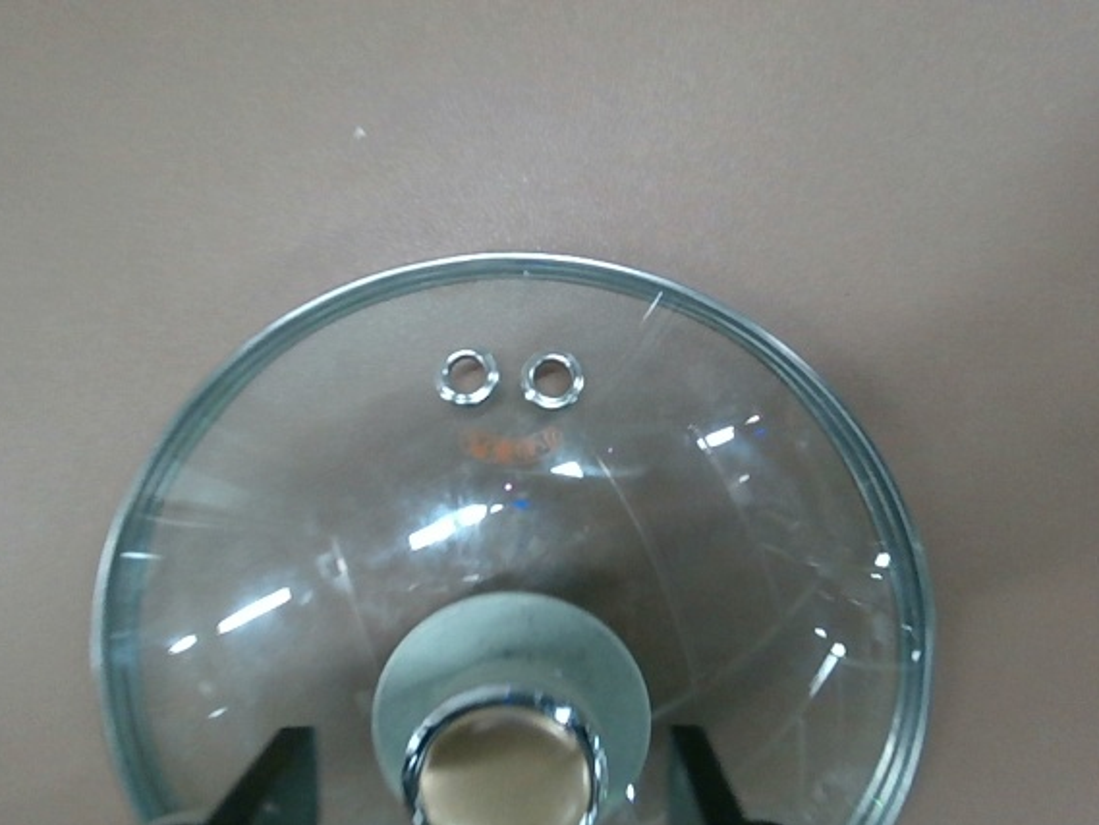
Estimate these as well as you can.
What's the grasp width for the copper-coloured knob at (501, 781), in centimetres? Tell me briefly.
Looks like 6.1 centimetres.
What's the camera's distance to the copper-coloured knob at (501, 781), in centimetres? Tell me briefly.
Maybe 16.1 centimetres.
